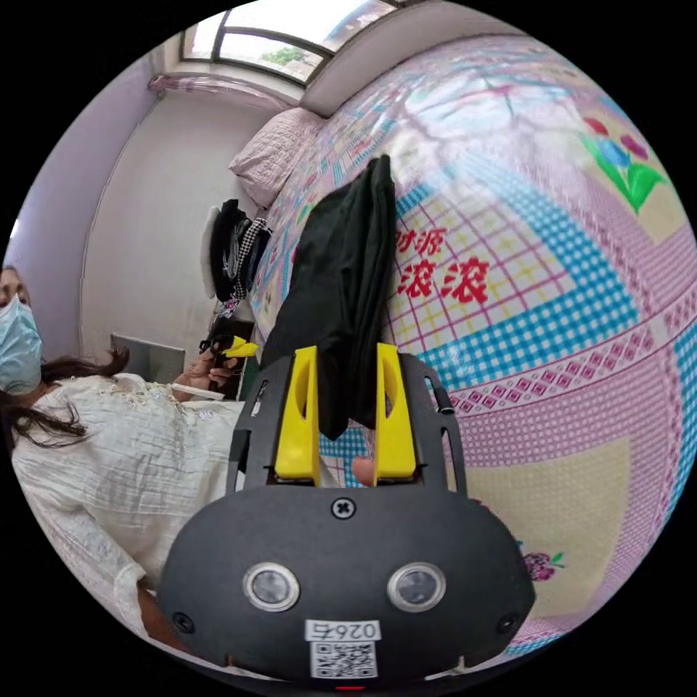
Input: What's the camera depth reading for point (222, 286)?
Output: 43 inches
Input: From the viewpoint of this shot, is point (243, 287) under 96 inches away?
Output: yes
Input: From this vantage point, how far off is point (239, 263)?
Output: 42 inches
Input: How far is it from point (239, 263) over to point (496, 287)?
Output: 51 inches
